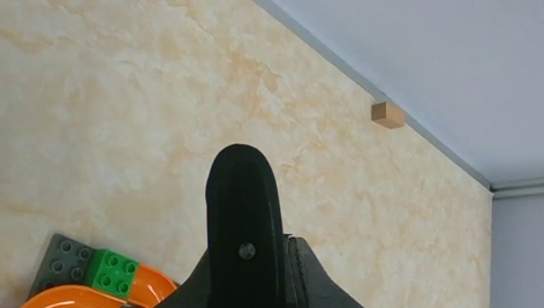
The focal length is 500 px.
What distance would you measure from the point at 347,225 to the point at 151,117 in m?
0.309

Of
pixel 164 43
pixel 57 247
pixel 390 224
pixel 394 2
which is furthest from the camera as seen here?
pixel 390 224

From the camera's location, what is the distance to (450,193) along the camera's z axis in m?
0.879

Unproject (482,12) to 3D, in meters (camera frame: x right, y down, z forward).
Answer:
(0.242, -0.162, 0.586)

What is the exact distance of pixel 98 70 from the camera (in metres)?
0.432

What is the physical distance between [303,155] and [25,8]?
338 millimetres

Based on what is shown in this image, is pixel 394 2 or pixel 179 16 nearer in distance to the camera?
pixel 179 16

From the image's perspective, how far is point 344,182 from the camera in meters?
0.659

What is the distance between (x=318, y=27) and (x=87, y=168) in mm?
366

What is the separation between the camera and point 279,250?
0.327 ft

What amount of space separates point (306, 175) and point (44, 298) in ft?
1.123

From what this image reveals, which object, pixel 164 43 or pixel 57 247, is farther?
pixel 164 43

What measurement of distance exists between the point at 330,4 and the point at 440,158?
39.4 cm

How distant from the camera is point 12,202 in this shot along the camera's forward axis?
0.362 m

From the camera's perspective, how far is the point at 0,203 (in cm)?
35.7

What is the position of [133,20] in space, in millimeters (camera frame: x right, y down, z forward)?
(-129, -124, 467)

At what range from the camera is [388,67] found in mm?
710

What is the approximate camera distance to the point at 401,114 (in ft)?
2.445

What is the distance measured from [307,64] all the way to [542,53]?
0.296m

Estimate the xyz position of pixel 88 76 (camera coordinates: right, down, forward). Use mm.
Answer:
(-156, -65, 424)

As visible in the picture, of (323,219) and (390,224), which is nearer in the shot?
(323,219)

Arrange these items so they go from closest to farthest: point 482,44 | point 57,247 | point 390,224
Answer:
point 57,247
point 482,44
point 390,224

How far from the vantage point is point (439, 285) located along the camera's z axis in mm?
802
